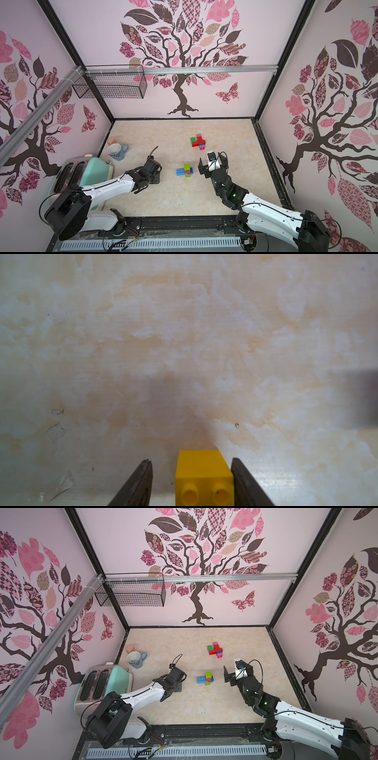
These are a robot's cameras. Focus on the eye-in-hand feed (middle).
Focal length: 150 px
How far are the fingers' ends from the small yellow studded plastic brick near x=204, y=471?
0.6 inches.
